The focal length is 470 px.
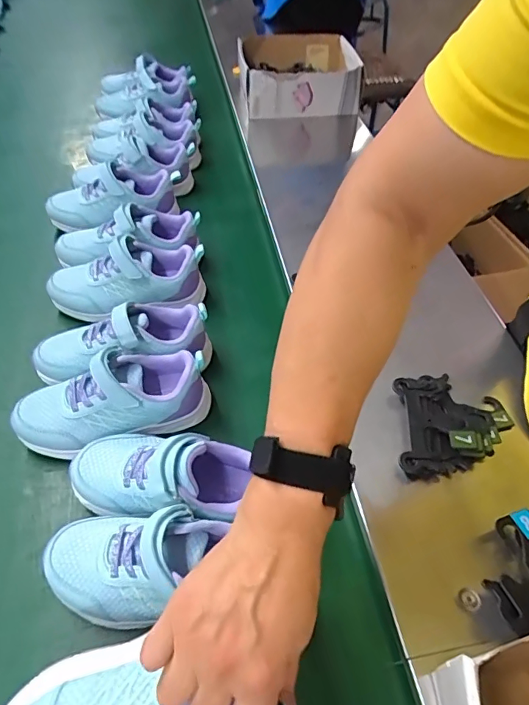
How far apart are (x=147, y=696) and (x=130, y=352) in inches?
11.61

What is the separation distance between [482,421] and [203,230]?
45.4 centimetres

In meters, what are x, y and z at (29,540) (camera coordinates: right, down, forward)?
(-0.213, 0.170, 0.426)

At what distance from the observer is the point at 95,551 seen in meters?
0.367

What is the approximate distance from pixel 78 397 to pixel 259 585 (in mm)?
275

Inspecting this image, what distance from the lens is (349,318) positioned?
273 mm

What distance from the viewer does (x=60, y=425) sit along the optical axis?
1.464 feet

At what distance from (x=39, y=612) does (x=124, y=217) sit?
1.470 ft

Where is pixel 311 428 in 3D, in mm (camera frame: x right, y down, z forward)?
(27, 45, 274)

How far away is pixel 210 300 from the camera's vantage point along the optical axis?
0.604 m

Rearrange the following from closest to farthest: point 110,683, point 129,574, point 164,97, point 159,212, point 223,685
point 223,685 → point 110,683 → point 129,574 → point 159,212 → point 164,97

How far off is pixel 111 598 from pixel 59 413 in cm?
17.8

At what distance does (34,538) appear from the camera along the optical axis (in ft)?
1.400

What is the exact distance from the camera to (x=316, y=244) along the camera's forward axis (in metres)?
0.294

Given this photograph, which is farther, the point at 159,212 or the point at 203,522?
the point at 159,212

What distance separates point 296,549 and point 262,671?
0.062 meters

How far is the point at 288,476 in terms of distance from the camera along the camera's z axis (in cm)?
26.9

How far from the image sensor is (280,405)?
28.8cm

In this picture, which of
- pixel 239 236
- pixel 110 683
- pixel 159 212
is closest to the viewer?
pixel 110 683

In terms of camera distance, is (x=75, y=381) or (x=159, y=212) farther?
(x=159, y=212)

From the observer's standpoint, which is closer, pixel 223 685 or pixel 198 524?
pixel 223 685

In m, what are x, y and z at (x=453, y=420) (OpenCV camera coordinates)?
(0.187, 0.068, 0.466)

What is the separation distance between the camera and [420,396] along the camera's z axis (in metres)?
0.478
